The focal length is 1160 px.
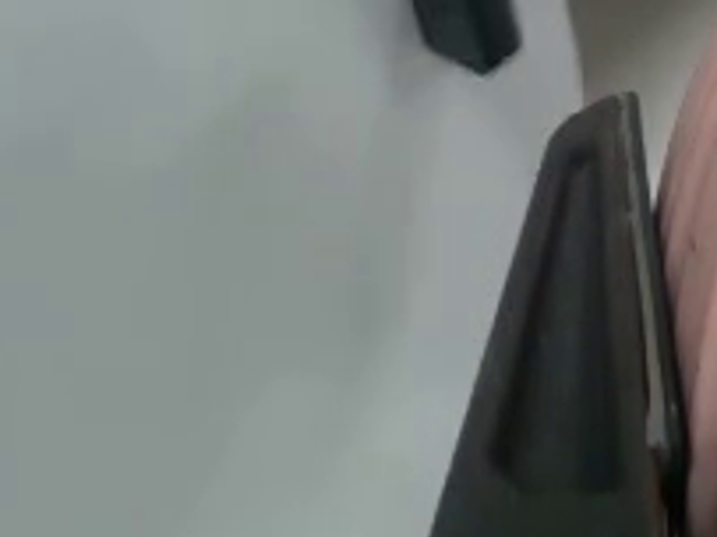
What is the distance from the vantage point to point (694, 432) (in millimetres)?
80

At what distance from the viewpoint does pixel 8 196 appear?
205mm

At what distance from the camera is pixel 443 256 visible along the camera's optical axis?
0.983ft

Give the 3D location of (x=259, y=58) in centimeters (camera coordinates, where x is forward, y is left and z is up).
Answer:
(22.4, 1.8, 4.0)

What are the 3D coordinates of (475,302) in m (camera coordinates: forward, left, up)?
(0.321, -0.032, -0.009)

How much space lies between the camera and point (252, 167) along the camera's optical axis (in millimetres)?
238

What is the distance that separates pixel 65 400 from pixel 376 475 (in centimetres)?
11.7

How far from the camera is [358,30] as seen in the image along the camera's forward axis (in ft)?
0.780

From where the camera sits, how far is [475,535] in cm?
7.3

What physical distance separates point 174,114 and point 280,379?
0.084 metres

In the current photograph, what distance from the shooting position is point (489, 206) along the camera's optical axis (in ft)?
0.992

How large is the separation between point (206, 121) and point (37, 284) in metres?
0.041

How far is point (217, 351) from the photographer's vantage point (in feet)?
0.854

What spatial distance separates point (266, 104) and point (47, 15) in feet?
0.167

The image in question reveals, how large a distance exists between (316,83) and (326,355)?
77 mm

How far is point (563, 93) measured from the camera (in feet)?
0.982

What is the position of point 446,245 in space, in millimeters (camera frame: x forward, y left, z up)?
(298, -23, 6)

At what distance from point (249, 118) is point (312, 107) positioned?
0.051ft
